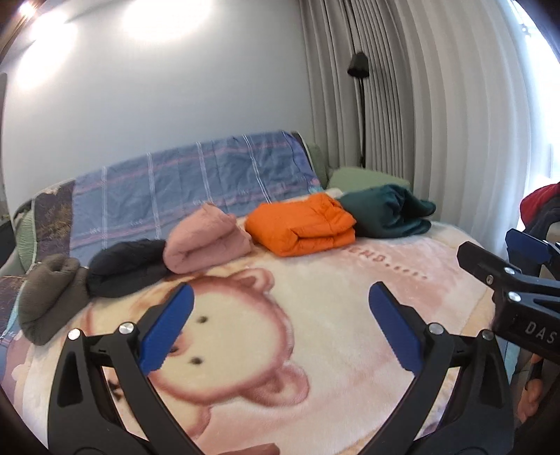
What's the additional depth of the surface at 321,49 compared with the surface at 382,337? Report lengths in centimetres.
Approximately 100.4 cm

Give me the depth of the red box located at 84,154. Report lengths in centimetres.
No red box in view, so I can't say.

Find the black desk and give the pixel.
I can't tell, because I don't see any black desk.

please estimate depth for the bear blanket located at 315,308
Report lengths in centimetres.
Approximately 33.9 cm

